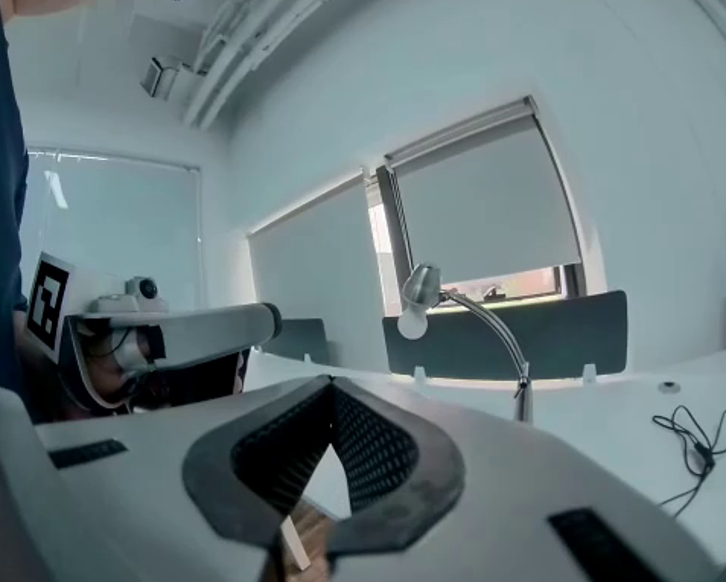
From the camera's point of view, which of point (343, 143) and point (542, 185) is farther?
point (343, 143)

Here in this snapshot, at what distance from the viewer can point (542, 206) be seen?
764 millimetres

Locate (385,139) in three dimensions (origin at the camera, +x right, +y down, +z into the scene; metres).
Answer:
(0.119, -0.696, 0.934)

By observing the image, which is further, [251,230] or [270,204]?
[251,230]

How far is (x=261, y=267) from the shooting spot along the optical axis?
176.1 centimetres

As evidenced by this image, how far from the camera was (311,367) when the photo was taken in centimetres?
116.5

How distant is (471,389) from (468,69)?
1.234 metres

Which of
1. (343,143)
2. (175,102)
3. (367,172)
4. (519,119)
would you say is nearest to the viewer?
(519,119)

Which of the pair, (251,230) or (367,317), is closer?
(367,317)

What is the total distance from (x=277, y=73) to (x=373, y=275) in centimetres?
177.2

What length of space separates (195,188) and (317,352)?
1.694 metres

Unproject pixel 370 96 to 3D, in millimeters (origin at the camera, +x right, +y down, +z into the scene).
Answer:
(61, -970, 930)

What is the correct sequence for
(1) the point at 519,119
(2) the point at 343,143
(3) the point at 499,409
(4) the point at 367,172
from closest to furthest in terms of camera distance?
1. (3) the point at 499,409
2. (1) the point at 519,119
3. (2) the point at 343,143
4. (4) the point at 367,172

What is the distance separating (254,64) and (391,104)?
1.130 meters

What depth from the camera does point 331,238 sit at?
1.298 m

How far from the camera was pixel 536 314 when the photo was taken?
61.1cm

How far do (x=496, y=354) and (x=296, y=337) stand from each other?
1.006m

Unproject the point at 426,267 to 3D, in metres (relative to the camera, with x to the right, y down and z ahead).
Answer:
(0.096, -0.035, 0.341)

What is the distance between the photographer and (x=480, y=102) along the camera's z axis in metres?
0.732

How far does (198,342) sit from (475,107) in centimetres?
118.0

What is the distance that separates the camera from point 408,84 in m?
0.823

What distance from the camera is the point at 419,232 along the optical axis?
106.6 cm

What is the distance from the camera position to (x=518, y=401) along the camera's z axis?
289 mm
